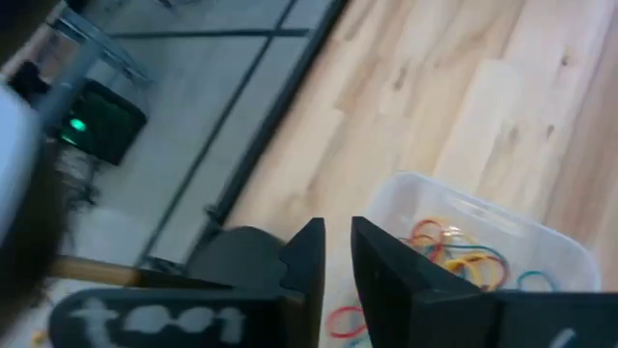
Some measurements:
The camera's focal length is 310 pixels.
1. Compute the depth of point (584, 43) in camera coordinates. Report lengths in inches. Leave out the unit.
11.5
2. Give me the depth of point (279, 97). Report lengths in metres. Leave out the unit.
0.456
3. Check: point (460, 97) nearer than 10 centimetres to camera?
No
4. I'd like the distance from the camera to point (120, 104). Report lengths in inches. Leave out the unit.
87.7
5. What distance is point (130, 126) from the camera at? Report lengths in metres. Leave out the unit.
2.312
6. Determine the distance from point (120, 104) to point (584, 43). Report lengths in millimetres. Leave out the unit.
2561
